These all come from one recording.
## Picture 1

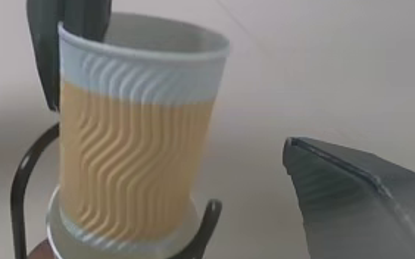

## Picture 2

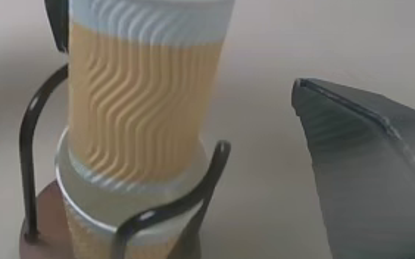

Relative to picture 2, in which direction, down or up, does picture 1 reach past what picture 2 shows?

Up.

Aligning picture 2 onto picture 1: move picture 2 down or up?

Down.

